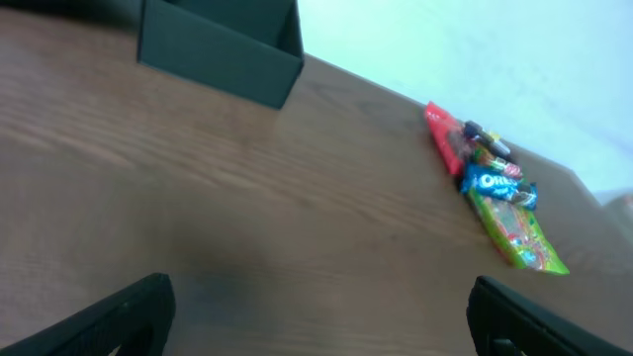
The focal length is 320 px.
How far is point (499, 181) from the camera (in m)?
0.55
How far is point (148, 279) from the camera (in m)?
0.09
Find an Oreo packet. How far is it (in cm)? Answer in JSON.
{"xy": [496, 186], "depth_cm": 54.1}
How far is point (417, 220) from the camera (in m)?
0.44
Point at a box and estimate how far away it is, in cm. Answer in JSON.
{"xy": [225, 44], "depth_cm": 36.5}
